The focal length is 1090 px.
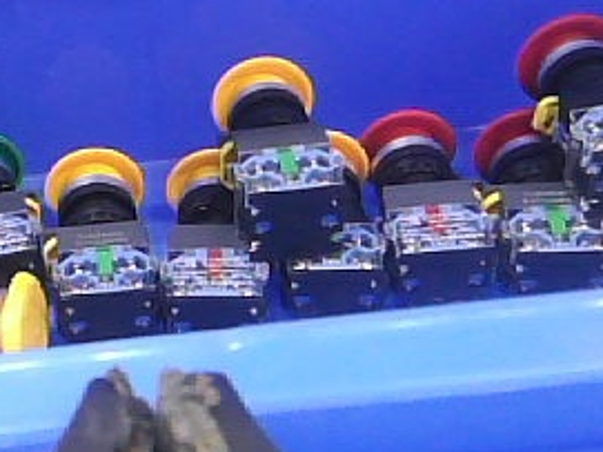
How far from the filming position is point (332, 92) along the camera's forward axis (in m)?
0.46

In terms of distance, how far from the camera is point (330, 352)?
0.476 ft

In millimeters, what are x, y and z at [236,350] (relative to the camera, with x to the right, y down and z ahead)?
(-8, 16, 145)

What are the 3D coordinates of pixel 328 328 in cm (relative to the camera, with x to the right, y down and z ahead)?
(0.3, 1.4, 14.8)

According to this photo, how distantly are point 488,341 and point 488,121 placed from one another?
13.49 inches

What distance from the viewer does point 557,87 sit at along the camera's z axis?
1.378 feet

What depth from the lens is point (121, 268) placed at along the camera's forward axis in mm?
365

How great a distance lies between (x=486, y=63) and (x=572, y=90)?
0.202 feet

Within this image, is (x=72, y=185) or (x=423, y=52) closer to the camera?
(x=72, y=185)

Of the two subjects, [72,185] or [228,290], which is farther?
[72,185]

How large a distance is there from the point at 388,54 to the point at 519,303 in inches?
12.32

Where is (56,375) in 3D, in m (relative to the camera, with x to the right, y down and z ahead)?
(-0.032, 0.020, 0.142)

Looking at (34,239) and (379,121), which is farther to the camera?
(379,121)

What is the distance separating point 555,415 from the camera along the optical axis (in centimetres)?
15.7

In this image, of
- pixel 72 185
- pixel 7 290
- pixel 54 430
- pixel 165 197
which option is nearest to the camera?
pixel 54 430

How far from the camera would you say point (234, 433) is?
98 millimetres

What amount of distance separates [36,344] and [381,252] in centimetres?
12.0

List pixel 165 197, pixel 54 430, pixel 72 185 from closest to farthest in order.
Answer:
pixel 54 430 → pixel 72 185 → pixel 165 197

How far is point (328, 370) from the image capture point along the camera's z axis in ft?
0.47

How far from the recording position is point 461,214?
15.33 inches

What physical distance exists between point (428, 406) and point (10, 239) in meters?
0.26

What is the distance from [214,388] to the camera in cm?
10.8

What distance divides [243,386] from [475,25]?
13.30 inches
